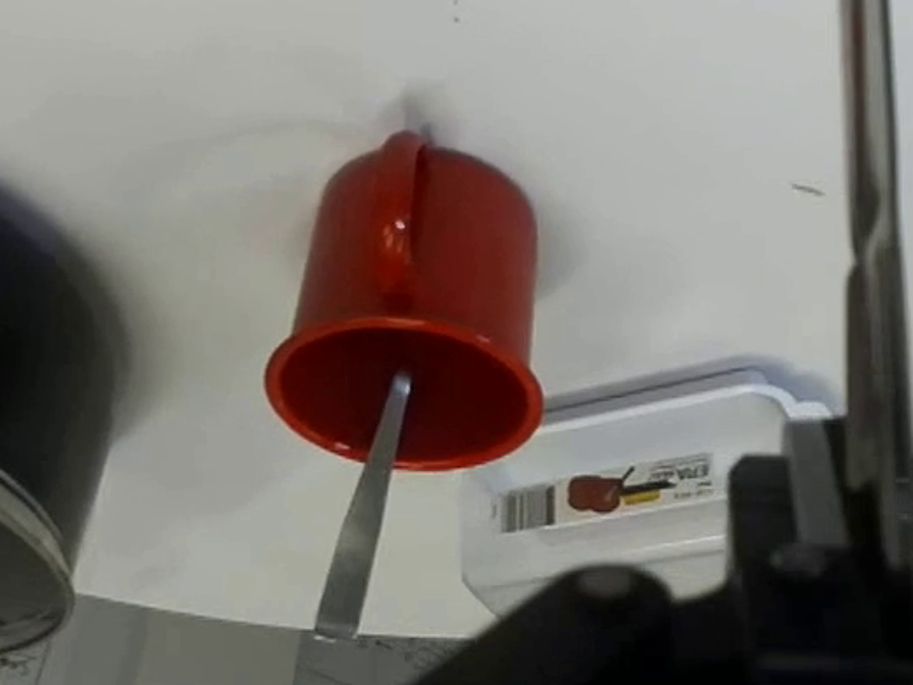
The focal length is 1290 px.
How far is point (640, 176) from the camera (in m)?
0.440
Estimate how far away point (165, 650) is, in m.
1.326
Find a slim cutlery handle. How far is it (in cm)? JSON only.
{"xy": [367, 519], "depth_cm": 44.9}
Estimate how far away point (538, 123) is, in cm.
42.2
